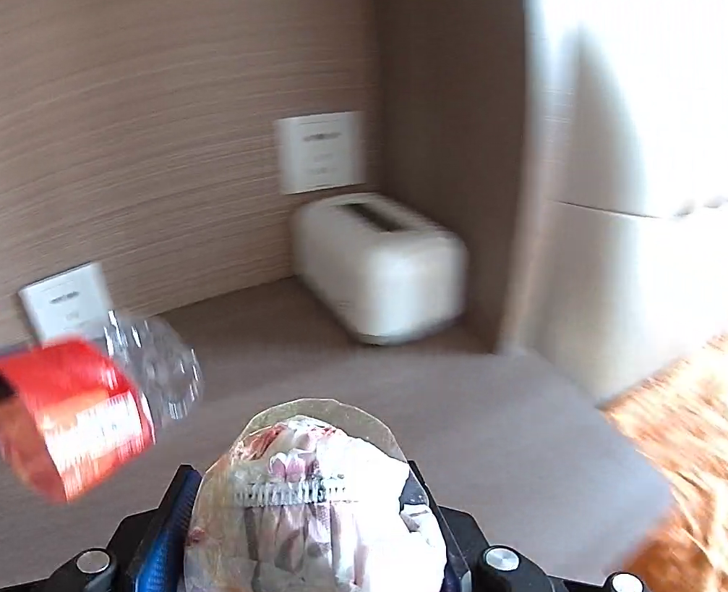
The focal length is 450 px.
**Question:** Am I right that the brown tabletop @ (480, 399) is closer to the camera than the spot at (313, 493), or not? Reply YES or NO.
**Answer:** NO

**Question:** distance camera the spot at (6, 307)
Tell me briefly.
**Answer:** The camera is 14 in from the spot at (6, 307).

**Question:** As seen in the photo, which lies farther from the camera: the spot at (281, 454) or the spot at (616, 312)? Tell me briefly.
**Answer:** My answer is the spot at (616, 312).

